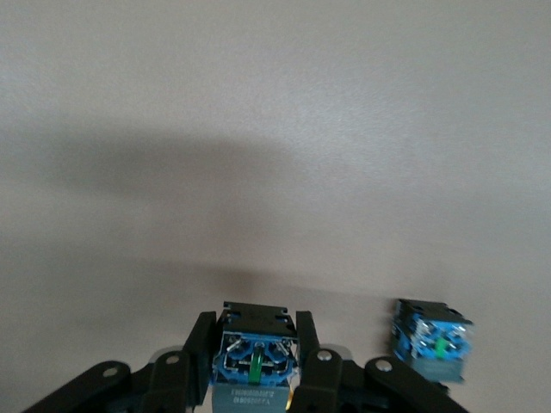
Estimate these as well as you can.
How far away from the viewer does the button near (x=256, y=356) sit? 13 cm.
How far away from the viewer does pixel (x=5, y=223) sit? 18 cm.
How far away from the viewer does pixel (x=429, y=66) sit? 18 cm.
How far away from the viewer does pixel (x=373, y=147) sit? 19 cm.
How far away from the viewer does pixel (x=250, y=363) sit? 13 cm.
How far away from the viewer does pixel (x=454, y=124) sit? 19 cm.
